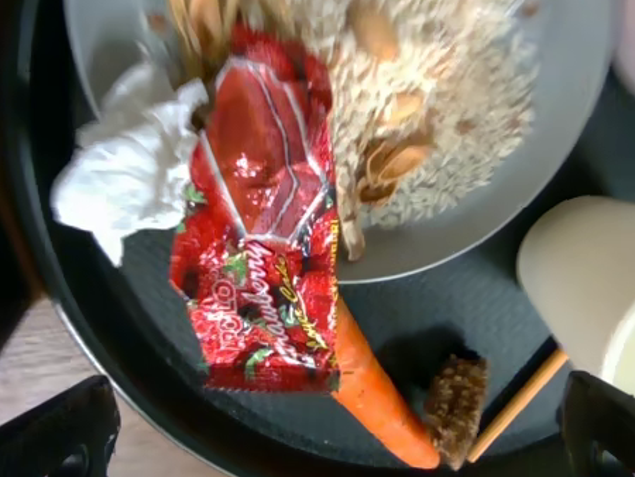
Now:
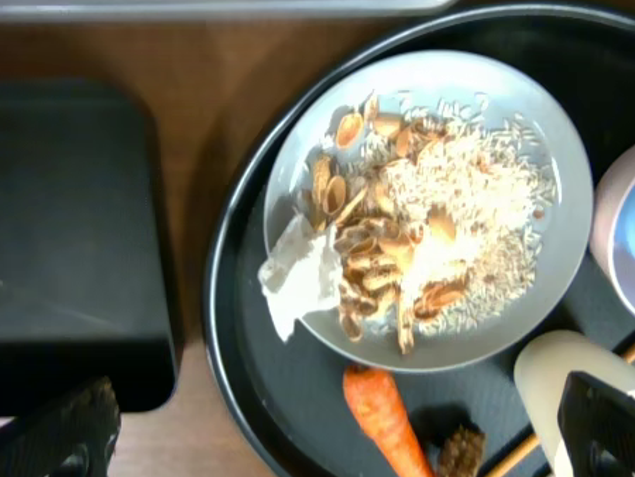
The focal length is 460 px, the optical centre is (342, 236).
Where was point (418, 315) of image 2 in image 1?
[365, 198]
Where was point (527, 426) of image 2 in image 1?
[547, 341]
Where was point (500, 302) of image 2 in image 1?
[486, 165]
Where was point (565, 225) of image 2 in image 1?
[573, 24]
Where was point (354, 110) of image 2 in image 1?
out of view
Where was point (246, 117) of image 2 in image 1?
out of view
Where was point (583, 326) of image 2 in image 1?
[610, 185]
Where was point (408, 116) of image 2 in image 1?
out of view
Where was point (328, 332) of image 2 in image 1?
hidden
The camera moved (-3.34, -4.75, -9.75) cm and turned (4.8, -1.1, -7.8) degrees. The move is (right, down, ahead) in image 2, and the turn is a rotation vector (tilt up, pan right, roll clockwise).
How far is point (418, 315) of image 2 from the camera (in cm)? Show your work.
In image 1: (365, 198)
Lens distortion: small
With the camera's turn undone = (365, 198) rotated by (-4.8, 1.1, 7.8) degrees = (376, 241)
Parallax in y = 241 - 315 = -74 px
Pixels from centre = 241 - 236 = 5 px
Depth = (focal length * move down - pixels from centre * move ahead) / parallax = (460 * (-4.75) - 5 * (-9.75)) / (-74) = (-2185 - (-48.75)) / (-74) = -2136.25 / (-74) = 28.9 cm
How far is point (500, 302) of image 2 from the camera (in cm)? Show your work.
In image 1: (486, 165)
Lens distortion: small
With the camera's turn undone = (486, 165) rotated by (-4.8, 1.1, 7.8) degrees = (500, 224)
Parallax in y = 224 - 302 = -78 px
Pixels from centre = 224 - 236 = -12 px
Depth = (focal length * move down - pixels from centre * move ahead) / parallax = (460 * (-4.75) - (-12) * (-9.75)) / (-78) = (-2185 - 117) / (-78) = -2302 / (-78) = 29.5 cm
